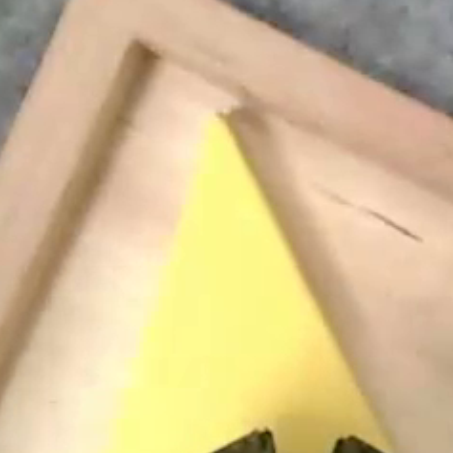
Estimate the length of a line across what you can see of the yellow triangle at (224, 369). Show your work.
Real span ~ 3.7 cm
Edges: (141, 343), (374, 418)
Span in the image = sqrt((374 - 141)**2 + (418 - 343)**2) = 245 px
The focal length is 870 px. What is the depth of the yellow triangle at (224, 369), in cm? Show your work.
Depth = focal length * real span / span in the image = 870 * 3.7 / 245 = 13.1 cm
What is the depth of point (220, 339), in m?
0.132
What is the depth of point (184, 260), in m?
0.131
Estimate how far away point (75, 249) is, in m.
0.131
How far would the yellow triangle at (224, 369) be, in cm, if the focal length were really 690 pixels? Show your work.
Depth = focal length * real span / span in the image = 690 * 3.7 / 245 = 10.4 cm
